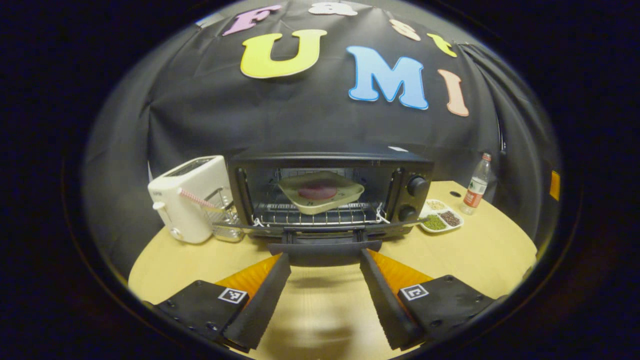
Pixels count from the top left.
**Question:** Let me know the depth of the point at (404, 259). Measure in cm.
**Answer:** 25

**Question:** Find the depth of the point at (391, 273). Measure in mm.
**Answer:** 91

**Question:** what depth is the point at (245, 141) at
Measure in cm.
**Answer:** 49

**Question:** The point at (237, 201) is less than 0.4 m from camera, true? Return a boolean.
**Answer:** true

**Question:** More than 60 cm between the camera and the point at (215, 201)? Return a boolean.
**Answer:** false

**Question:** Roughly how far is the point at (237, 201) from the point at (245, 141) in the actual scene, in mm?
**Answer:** 332

